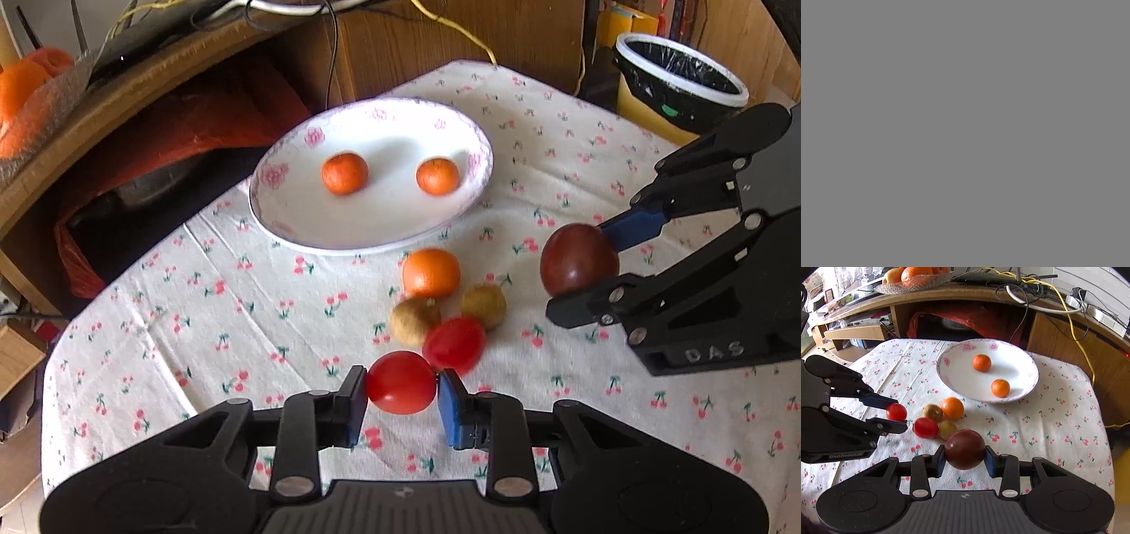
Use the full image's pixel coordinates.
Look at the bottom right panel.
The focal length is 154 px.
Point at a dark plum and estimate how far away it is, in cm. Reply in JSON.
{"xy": [965, 449], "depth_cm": 12.2}
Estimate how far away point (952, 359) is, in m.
0.291
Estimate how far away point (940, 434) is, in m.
0.201
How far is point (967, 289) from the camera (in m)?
0.262
